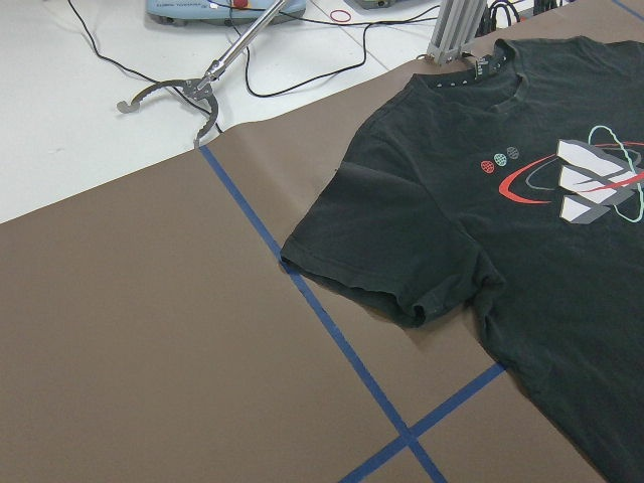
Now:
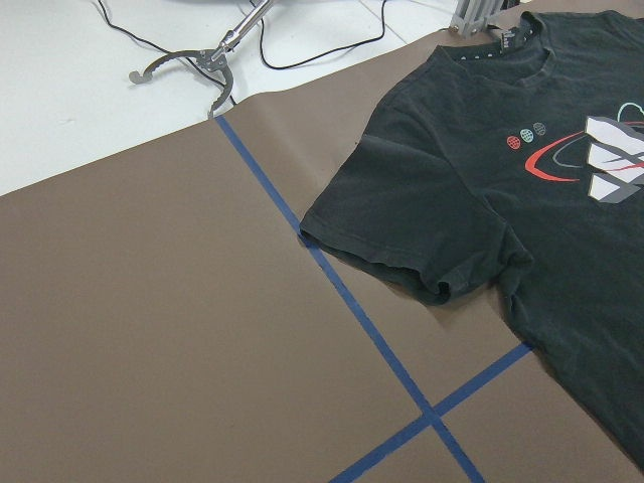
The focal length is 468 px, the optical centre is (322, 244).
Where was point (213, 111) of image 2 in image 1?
[199, 138]
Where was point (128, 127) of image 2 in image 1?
[116, 156]
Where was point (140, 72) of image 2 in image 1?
[128, 102]
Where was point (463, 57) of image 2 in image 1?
[439, 85]
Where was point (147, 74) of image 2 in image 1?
[134, 104]
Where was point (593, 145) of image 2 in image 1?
[564, 167]
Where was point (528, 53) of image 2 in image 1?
[502, 80]
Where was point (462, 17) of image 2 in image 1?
[437, 46]
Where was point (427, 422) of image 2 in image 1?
[403, 443]
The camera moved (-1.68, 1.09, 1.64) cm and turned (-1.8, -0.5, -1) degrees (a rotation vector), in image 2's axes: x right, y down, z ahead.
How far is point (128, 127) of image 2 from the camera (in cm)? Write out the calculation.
Same point in image 1: (116, 156)
Lens distortion: small
Without the rotation = (116, 156) rotated by (1.8, 0.5, 1) degrees = (121, 137)
Parallax in y = 137 - 127 = 10 px
Pixels from centre = 137 - 244 = -107 px
Depth = (focal length * move down - pixels from centre * move ahead) / parallax = (468 * 1.09 - (-107) * 1.64) / 10 = (510.12 - (-175.48)) / 10 = 685.6 / 10 = 68.6 cm
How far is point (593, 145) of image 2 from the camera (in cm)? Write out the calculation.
Same point in image 1: (564, 167)
Lens distortion: small
Without the rotation = (564, 167) rotated by (1.8, 0.5, 1) degrees = (572, 156)
Parallax in x = 572 - 593 = -21 px
Pixels from centre = 572 - 322 = 250 px
Depth = (focal length * move right - pixels from centre * move ahead) / parallax = (468 * (-1.68) - 250 * 1.64) / (-21) = (-786.24 - 410) / (-21) = -1196.24 / (-21) = 57.0 cm
